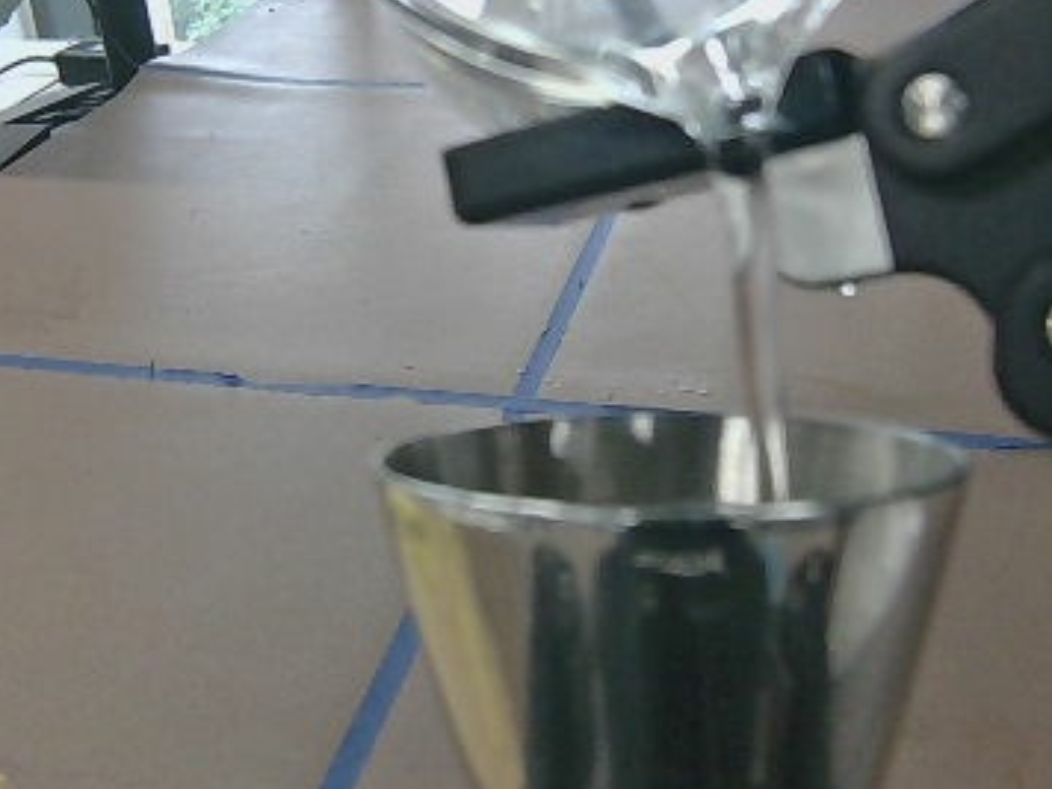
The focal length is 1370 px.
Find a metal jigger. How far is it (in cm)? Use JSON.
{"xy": [678, 675], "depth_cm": 18.0}
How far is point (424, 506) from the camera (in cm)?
18.8
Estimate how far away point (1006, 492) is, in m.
0.516
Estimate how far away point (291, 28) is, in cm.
114.8
